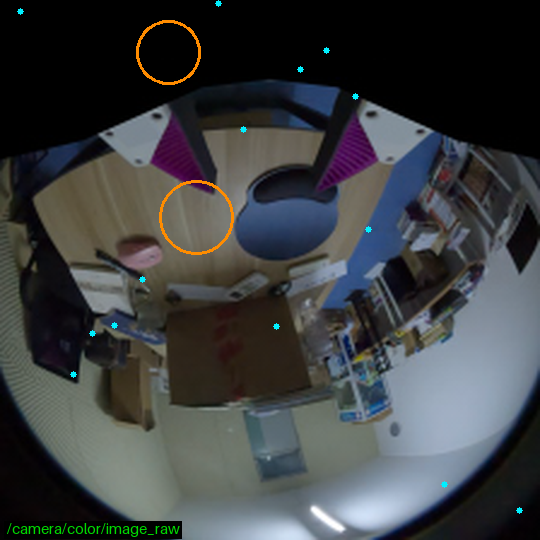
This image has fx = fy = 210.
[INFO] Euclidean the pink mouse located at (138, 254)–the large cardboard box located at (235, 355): 0.374 metres
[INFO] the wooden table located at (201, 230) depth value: 0.408 metres
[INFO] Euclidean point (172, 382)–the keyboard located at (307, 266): 0.526 metres
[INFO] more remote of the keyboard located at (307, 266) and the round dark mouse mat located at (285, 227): the keyboard
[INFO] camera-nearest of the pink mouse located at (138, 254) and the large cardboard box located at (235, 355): the pink mouse
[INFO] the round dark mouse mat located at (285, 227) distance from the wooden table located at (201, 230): 0.179 metres
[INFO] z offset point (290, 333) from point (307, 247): 0.078 metres
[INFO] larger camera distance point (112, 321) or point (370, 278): point (370, 278)
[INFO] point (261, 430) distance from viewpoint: 2.822 metres
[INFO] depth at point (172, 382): 0.516 metres
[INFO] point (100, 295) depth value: 0.464 metres
